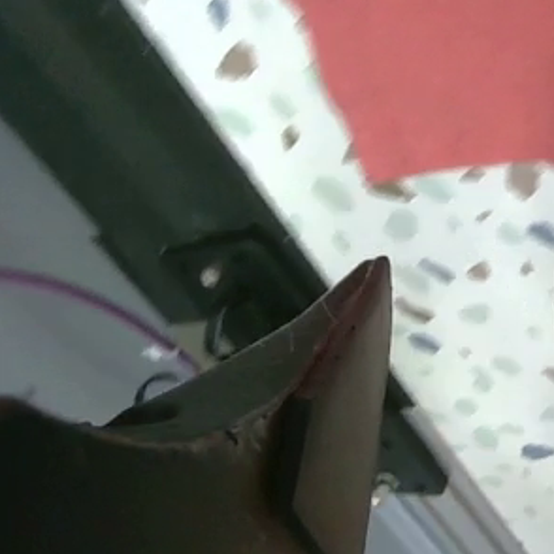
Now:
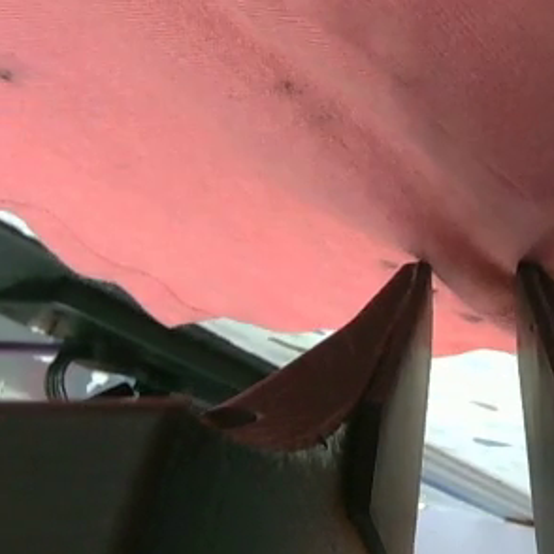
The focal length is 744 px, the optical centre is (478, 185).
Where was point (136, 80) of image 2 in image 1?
[456, 5]
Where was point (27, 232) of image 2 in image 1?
[256, 175]
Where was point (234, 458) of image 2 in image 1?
on the gripper
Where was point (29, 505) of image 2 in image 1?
on the gripper
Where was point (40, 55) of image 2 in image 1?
out of view
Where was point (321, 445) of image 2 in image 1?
on the gripper
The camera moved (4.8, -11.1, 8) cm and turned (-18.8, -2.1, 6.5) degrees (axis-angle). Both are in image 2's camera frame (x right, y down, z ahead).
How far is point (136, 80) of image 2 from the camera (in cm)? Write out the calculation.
Match in image 1: (456, 5)
Lens distortion: small
Corrected for the turn = (456, 5) rotated by (18.8, 2.1, -6.5) degrees = (444, -283)
Parallax in y = -283 - 80 = -363 px
Pixels from centre = -283 - 185 = -468 px
Depth = (focal length * move down - pixels from centre * move ahead) / parallax = (744 * (-11.1) - (-468) * 8) / (-363) = (-8258.4 - (-3744)) / (-363) = -4514.4 / (-363) = 12.4 cm
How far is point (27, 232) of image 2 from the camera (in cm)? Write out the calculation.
Match in image 1: (256, 175)
Lens distortion: too large to triangulate
Depth ~ 22.3 cm
